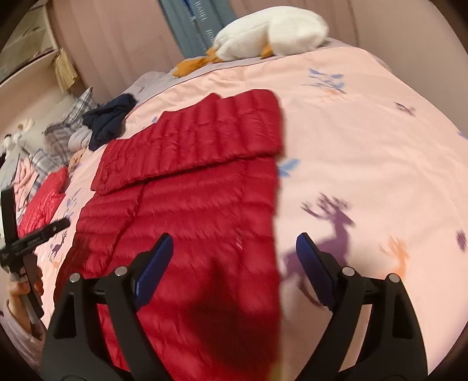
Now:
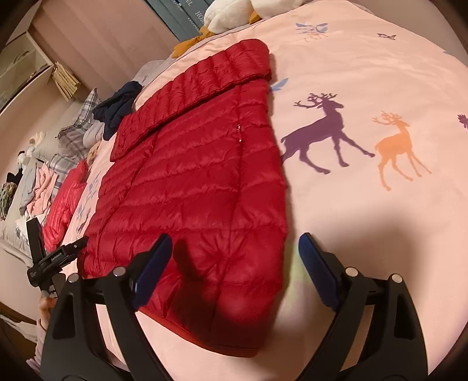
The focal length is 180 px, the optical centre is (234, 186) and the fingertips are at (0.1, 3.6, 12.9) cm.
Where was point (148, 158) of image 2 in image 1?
[132, 221]
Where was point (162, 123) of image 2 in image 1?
[151, 178]
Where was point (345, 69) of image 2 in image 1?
[363, 161]
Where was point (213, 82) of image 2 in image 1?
[214, 145]
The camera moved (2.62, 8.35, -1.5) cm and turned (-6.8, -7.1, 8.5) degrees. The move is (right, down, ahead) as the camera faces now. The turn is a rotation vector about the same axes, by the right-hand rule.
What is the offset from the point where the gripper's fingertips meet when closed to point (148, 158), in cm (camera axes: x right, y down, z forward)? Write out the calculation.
Same point in image 1: (132, 221)
Lens distortion: too large to triangulate
Estimated depth: about 24.4 cm
Right of the camera: about -12.7 cm
Down from the camera: about -4.1 cm
Offset = (right, down, depth) - fingertips = (-12.7, -4.1, 24.4) - (0.1, 3.6, 12.9) = (-12.8, -7.7, 11.5) cm
Between the fingers? no
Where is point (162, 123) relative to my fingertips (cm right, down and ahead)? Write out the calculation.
Same point in image 1: (151, 178)
Lens distortion: too large to triangulate
Estimated depth: about 28.8 cm
Right of the camera: about -12.7 cm
Down from the camera: about -11.1 cm
Offset = (right, down, depth) - fingertips = (-12.7, -11.1, 28.8) - (0.1, 3.6, 12.9) = (-12.8, -14.7, 15.9) cm
Between the fingers? no
